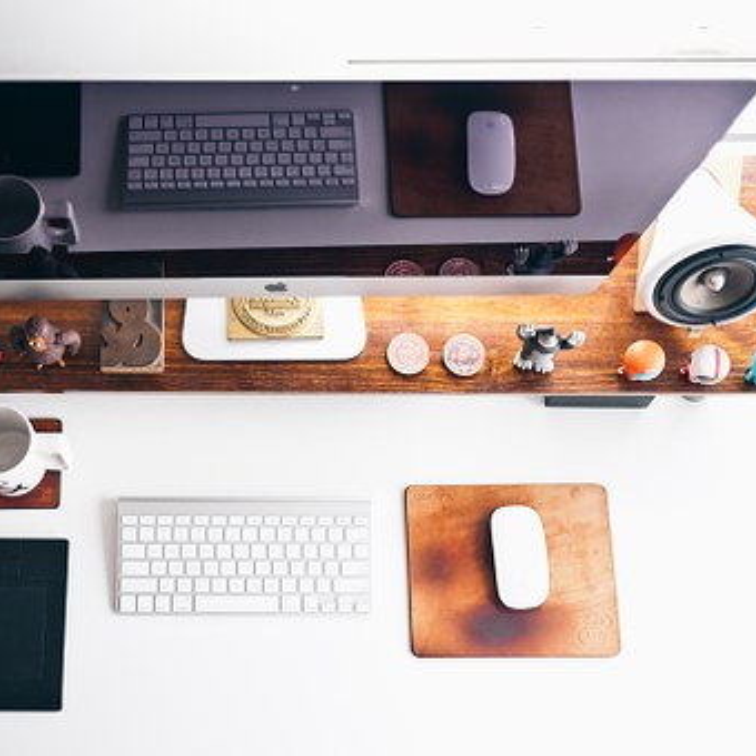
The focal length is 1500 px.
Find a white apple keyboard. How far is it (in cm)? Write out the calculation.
Position in the image: (243, 556)
Edge pixels: (118, 554), (370, 556)
Span in the image = √((370 - 118)² + (556 - 554)²) = 252 px
Real span ≈ 26.2 cm
Distance = focal length · real span / span in the image = 1500 · 26.2 / 252 = 156.0 cm
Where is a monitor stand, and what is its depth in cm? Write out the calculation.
Position in the image: (274, 350)
Edge pixels: (183, 334), (365, 334)
Span in the image = 365 - 183 = 182 px
Real span ≈ 18.7 cm
Distance = focal length · real span / span in the image = 1500 · 18.7 / 182 = 154.1 cm
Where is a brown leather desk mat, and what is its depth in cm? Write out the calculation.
Position in the image: (470, 572)
Edge pixels: (408, 559), (614, 588)
Span in the image = √((614 - 408)² + (588 - 559)²) = 208 px
Real span ≈ 21.7 cm
Distance = focal length · real span / span in the image = 1500 · 21.7 / 208 = 156.5 cm
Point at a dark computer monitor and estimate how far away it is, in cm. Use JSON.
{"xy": [294, 241], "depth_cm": 136.2}
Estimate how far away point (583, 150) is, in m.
1.337
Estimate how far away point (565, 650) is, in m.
1.541
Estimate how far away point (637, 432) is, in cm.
160.4
